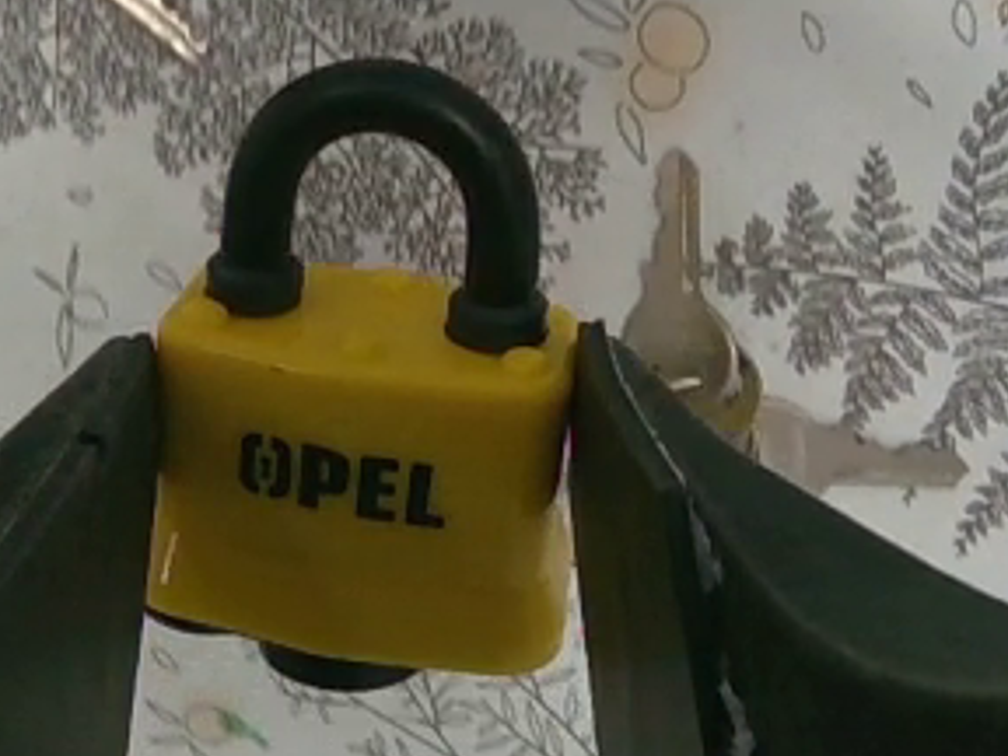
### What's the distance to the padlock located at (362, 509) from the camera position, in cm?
approximately 14.1 cm

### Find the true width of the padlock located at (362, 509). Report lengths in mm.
approximately 41 mm

